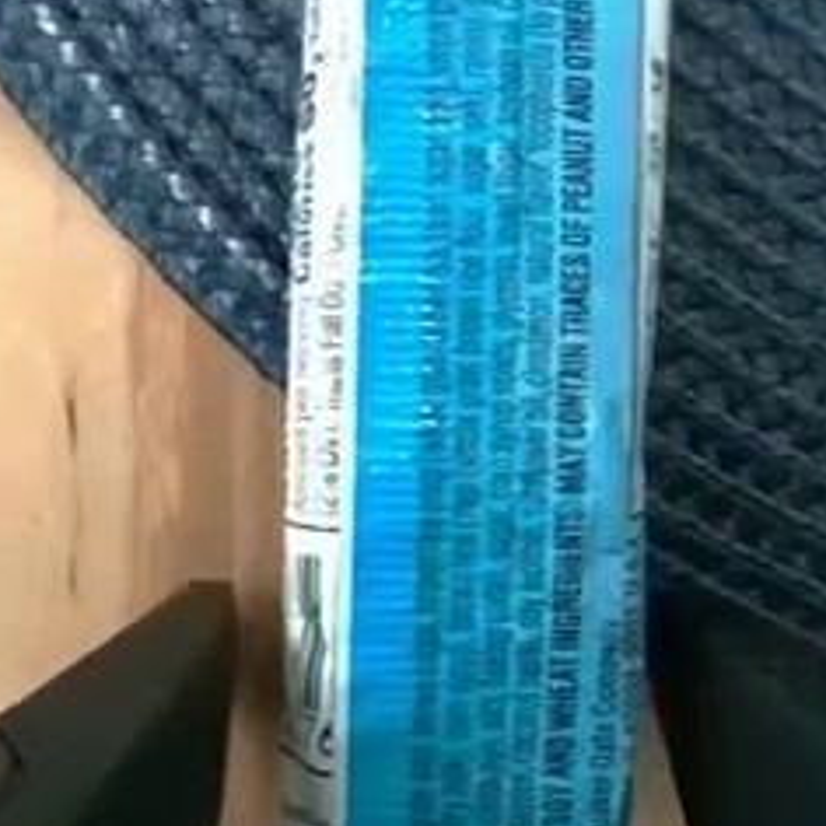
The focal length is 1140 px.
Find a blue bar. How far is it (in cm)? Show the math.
Pixel: (463, 442)
Edges: (289, 437), (643, 444)
Size in pixels = √((643 - 289)² + (444 - 437)²) = 354 px
Real size ≈ 2.8 cm
Distance from the camera = focal length × real size / size in pixels = 1140 × 2.8 / 354 = 9.0 cm
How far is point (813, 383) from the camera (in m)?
0.108
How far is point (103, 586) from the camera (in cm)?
11.0
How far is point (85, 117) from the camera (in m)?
0.106
